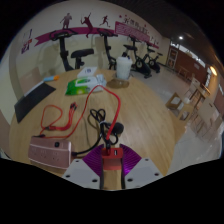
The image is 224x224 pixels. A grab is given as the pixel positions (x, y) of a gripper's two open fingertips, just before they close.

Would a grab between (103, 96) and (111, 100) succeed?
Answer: No

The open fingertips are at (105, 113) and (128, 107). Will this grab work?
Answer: Yes

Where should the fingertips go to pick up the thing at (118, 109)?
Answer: [[108, 117], [124, 109]]

